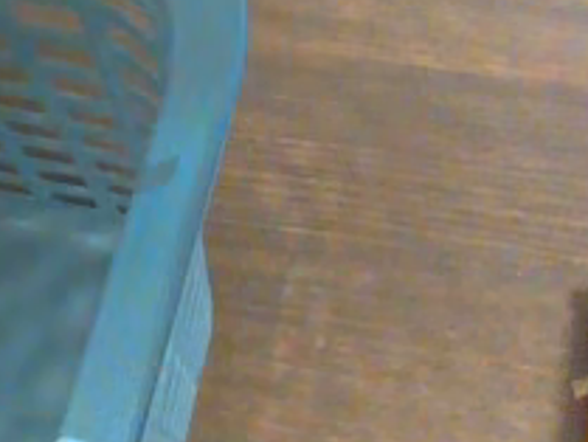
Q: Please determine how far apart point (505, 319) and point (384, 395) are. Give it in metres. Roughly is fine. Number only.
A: 0.07
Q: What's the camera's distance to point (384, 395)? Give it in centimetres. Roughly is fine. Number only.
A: 46
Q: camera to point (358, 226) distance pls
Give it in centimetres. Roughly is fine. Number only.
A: 49
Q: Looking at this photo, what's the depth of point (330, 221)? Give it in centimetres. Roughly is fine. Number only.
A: 50
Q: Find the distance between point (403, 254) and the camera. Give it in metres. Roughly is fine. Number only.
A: 0.49
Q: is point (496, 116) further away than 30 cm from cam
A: yes
